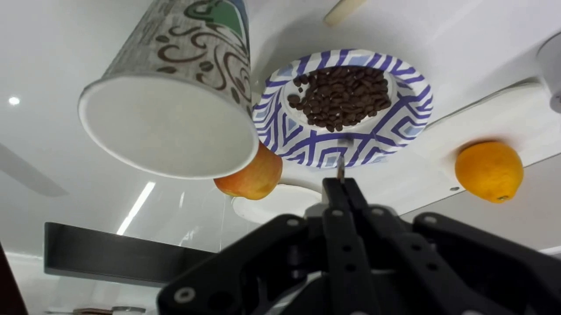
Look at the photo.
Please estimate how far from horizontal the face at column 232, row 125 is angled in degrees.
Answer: approx. 28°
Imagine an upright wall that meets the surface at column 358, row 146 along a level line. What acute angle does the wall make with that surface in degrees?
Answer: approx. 23°
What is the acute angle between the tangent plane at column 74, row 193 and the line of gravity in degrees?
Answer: approx. 90°
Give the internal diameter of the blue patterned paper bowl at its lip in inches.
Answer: approx. 5 inches
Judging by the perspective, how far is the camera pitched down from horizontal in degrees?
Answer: approx. 31°
